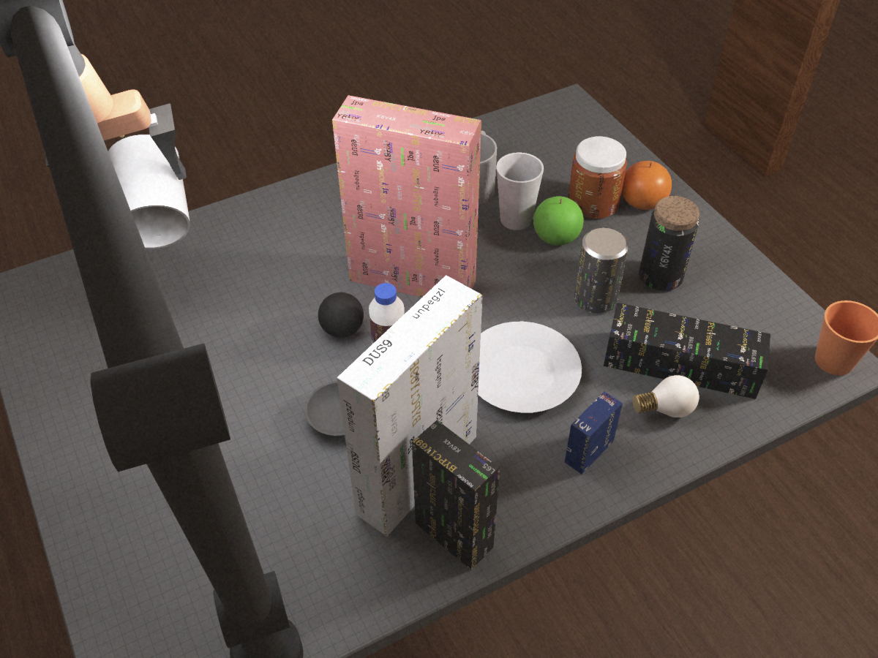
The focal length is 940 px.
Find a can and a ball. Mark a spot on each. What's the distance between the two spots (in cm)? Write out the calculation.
Can: at (600, 270), depth ≈ 134.0 cm
Ball: at (340, 314), depth ≈ 133.6 cm
Offset in the image plane ≈ 37.7 cm
Depth offset = 134.0 - 133.6 = 0.4 cm
Total distance = √(offset in the image plane² + depth offset²) = √(37.7² + 0.4²) = 37.7 cm
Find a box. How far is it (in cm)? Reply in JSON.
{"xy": [410, 397], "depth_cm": 102.4}
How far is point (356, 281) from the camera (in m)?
1.46
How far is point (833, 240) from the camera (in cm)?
279.2
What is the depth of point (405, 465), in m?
1.11
